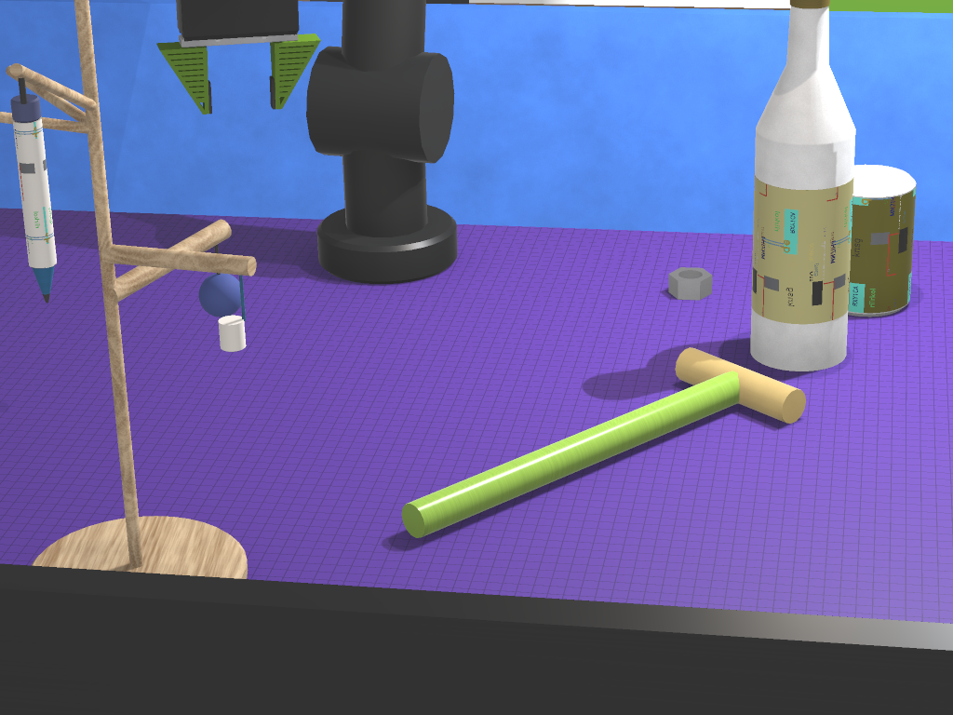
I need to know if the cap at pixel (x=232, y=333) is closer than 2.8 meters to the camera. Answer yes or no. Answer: yes
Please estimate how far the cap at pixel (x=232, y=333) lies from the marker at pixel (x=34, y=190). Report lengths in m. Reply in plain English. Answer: Just about 0.19 meters.
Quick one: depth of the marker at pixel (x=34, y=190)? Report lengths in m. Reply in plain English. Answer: Roughly 1.23 meters.
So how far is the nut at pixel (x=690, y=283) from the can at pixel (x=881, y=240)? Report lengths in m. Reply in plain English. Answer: Somewhere around 0.17 meters.
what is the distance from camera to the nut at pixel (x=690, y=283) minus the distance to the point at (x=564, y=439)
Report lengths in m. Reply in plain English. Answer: By about 0.30 meters.
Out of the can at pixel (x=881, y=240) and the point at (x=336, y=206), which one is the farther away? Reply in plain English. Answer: The point at (x=336, y=206).
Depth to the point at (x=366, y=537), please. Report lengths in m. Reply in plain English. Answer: Its depth is about 1.54 meters.
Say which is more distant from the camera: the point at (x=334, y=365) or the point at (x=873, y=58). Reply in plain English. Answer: The point at (x=873, y=58), by depth.
